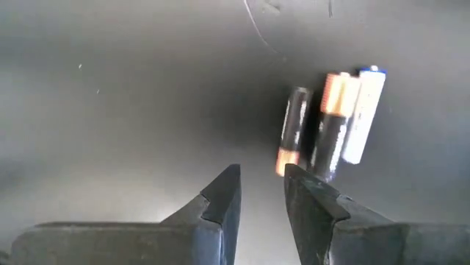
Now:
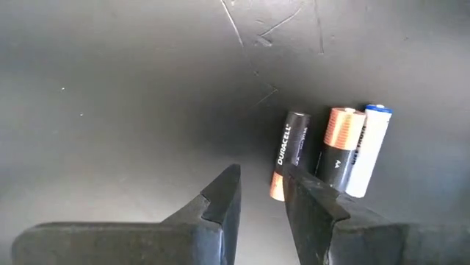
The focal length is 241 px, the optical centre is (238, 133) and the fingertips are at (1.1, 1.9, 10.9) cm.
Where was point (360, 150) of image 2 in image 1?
[355, 116]
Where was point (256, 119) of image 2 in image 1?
[262, 92]
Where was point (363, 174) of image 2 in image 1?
[359, 141]
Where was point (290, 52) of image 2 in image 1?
[298, 18]
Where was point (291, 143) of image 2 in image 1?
[294, 120]
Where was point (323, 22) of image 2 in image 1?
out of view
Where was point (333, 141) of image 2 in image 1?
[329, 109]
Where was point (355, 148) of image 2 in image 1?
[350, 115]
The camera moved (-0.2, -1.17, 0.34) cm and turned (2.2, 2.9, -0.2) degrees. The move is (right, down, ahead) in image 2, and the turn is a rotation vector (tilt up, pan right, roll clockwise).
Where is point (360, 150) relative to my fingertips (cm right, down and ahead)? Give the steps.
Match in image 1: (355, 116)
Lens distortion: small
With the camera's turn undone = (355, 116) rotated by (-2.2, -2.9, 0.2) degrees = (340, 126)
Disparity in y = 126 - 150 = -24 px
Pixels from centre = 126 - 133 = -7 px
Depth = (focal length * move down - pixels from centre * move ahead) / disparity = (241 * (-1.17) - (-7) * 0.34) / (-24) = (-281.97 - (-2.38)) / (-24) = -279.59 / (-24) = 11.6 cm
Right of the camera = (x - centre x) * depth / focal length = (360 - 238) * 11.6 / 241 = 5.9 cm
Down from the camera = (y - centre y) * depth / focal length = (150 - 133) * 11.6 / 241 = 0.8 cm
Offset = (right, down, depth) - fingertips = (5.9, 0.8, 11.6) - (1.1, 1.9, 10.9) = (4.8, -1.1, 0.7) cm
Between the fingers? maybe
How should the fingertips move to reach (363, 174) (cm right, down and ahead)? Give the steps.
Match in image 1: (359, 141)
Lens distortion: small
With the camera's turn undone = (359, 141) rotated by (-2.2, -2.9, 0.2) degrees = (344, 150)
Disparity in y = 150 - 174 = -24 px
Pixels from centre = 150 - 133 = 17 px
Depth = (focal length * move down - pixels from centre * move ahead) / disparity = (241 * (-1.17) - 17 * 0.34) / (-24) = (-281.97 - 5.78) / (-24) = -287.75 / (-24) = 12.0 cm
Right of the camera = (x - centre x) * depth / focal length = (363 - 238) * 12.0 / 241 = 6.2 cm
Down from the camera = (y - centre y) * depth / focal length = (174 - 133) * 12.0 / 241 = 2.0 cm
Offset = (right, down, depth) - fingertips = (6.2, 2.0, 12.0) - (1.1, 1.9, 10.9) = (5.1, 0.1, 1.1) cm
Between the fingers? no
